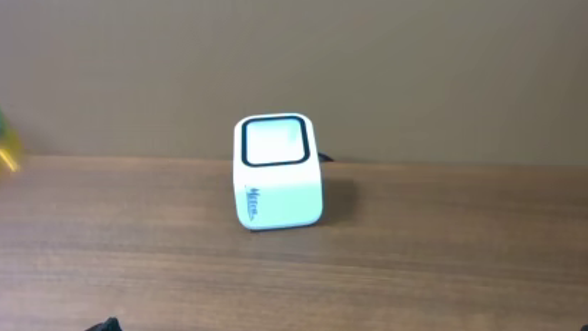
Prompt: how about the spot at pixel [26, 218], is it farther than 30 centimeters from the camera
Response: yes

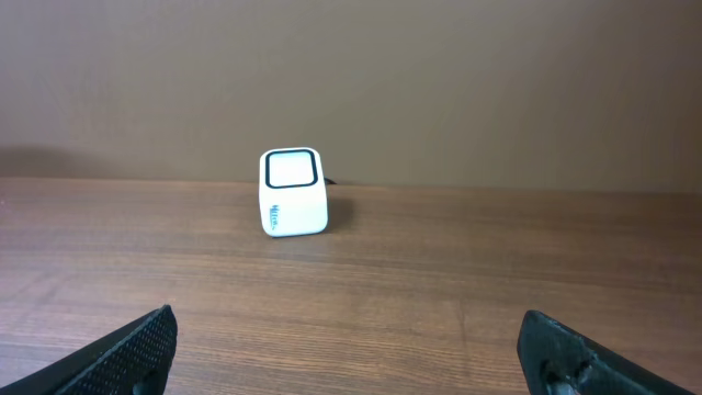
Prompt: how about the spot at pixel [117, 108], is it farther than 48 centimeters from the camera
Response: yes

